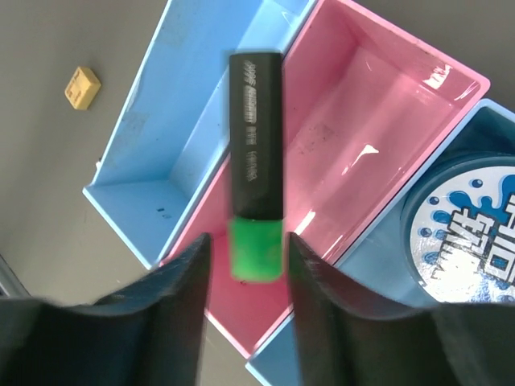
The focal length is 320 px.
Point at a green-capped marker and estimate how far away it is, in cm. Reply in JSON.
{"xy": [254, 72], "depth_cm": 12.5}
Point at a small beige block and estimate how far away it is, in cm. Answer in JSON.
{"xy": [83, 88], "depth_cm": 28.1}
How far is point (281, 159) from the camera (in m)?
0.131
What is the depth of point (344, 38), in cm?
16.5
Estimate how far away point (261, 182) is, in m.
0.131
